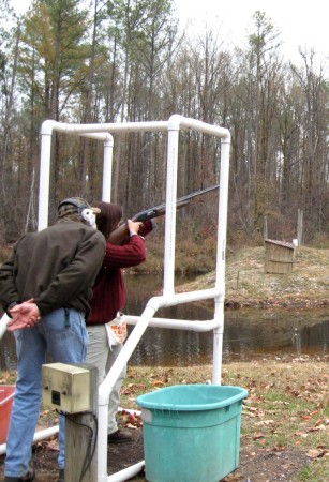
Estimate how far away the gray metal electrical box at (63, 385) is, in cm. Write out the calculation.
Edge pixels: (64, 363), (64, 413)
Actual size ≈ 23.8 cm
Size in the image = 413 − 363 = 50 px
Focal length ≈ 680 px
Distance = focal length × actual size ÷ size in the image = 680 × 23.8 ÷ 50 = 323.7 cm
